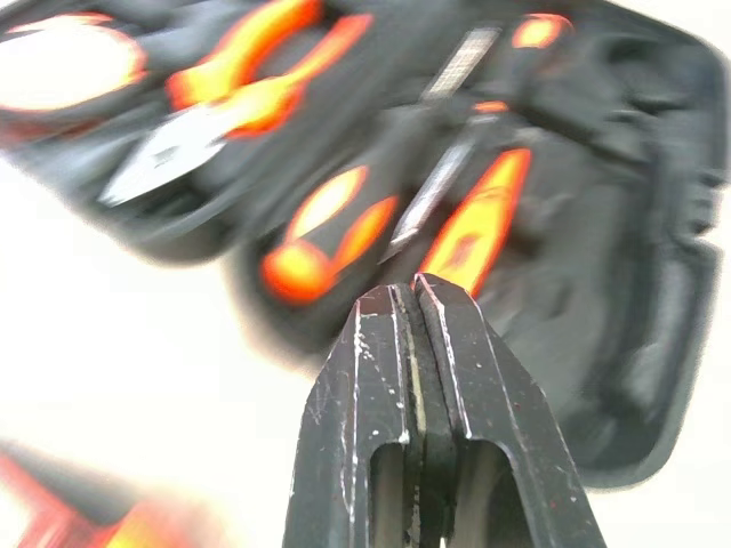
Guess how far the spot at pixel [615, 48] is from the lens. Measure in metres. About 0.217m.
Estimate the distance from the camera to the spot at pixel [141, 293]. Measure in metres. About 0.146m.
Is the spot at pixel [72, 500] farther from the camera than the spot at pixel [536, 262], or is it the other way around? The spot at pixel [536, 262].
distance camera the spot at pixel [275, 265]
Measure in metres. About 0.141m.
From where this photo was taken, how far away is the spot at pixel [265, 298] in metres? About 0.141m.
